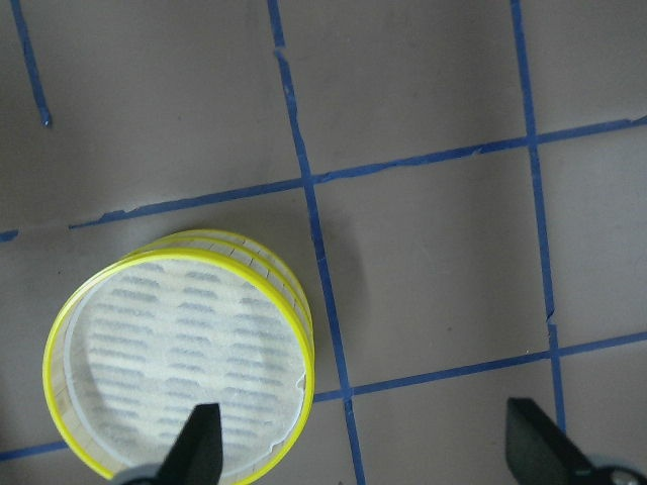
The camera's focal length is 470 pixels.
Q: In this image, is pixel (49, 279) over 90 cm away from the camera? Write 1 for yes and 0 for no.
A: 0
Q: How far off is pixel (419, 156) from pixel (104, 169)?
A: 31.9 cm
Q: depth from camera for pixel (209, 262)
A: 36.6 cm
